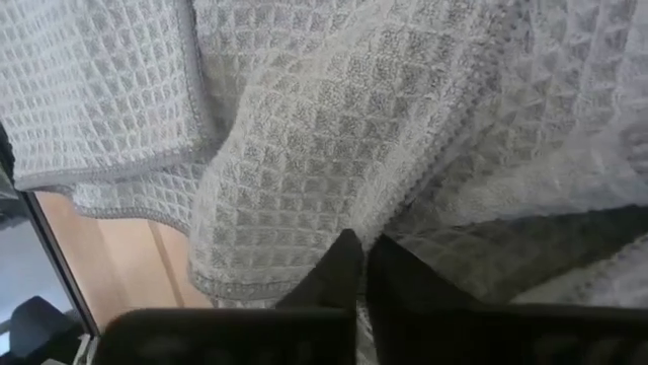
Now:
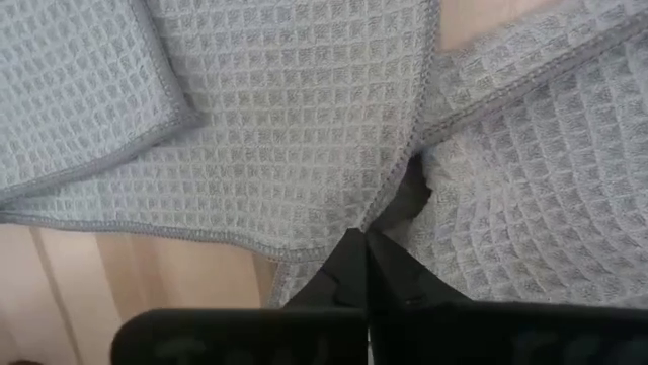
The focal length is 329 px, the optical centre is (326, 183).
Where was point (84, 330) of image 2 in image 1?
hidden
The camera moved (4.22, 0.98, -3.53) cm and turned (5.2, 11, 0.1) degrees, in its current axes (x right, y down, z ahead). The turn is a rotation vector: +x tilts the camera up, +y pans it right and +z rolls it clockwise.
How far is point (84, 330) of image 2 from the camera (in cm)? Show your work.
Match in image 1: hidden, so can't triangulate
Depth by eye ≈ 19.7 cm
